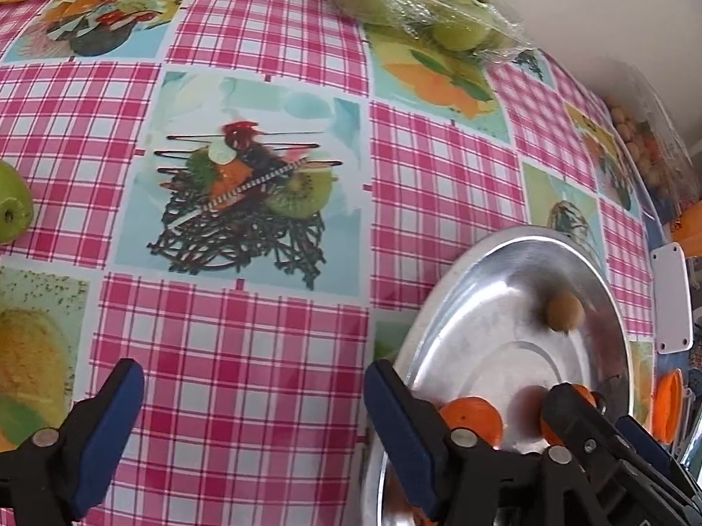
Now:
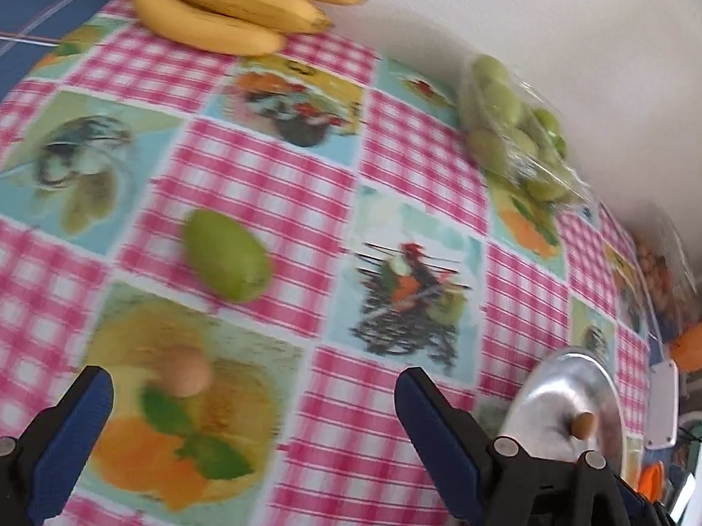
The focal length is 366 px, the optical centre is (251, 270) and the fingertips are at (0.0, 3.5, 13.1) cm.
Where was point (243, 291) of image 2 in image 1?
out of view
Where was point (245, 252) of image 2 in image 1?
out of view
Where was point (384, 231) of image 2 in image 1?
[197, 116]
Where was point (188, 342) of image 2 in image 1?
out of view
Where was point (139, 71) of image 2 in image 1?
out of view
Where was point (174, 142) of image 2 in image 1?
out of view
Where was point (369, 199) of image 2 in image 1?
[176, 85]
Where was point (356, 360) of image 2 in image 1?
[158, 285]
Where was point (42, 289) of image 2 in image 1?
out of view
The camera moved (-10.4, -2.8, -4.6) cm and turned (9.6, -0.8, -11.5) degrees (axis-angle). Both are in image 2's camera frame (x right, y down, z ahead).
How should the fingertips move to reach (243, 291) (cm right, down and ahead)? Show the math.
In image 1: out of view, so can't triangulate
Depth ≈ 18.2 cm
Right of the camera = (x - centre x) × depth / focal length = (243 - 251) × 18.2 / 366 = -0.4 cm
Down from the camera = (y - centre y) × depth / focal length = (291 - 270) × 18.2 / 366 = 1.0 cm
Offset = (right, down, depth) - fingertips = (-0.4, 1.0, 18.2) - (0.0, 3.5, 13.1) = (-0.4, -2.5, 5.1) cm
Between the fingers? no
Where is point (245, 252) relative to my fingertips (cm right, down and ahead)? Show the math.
In image 1: out of view, so can't triangulate
Depth ≈ 18.1 cm
Right of the camera = (x - centre x) × depth / focal length = (245 - 251) × 18.1 / 366 = -0.3 cm
Down from the camera = (y - centre y) × depth / focal length = (252 - 270) × 18.1 / 366 = -0.9 cm
Offset = (right, down, depth) - fingertips = (-0.3, -0.9, 18.1) - (0.0, 3.5, 13.1) = (-0.3, -4.4, 5.0) cm
Between the fingers? no
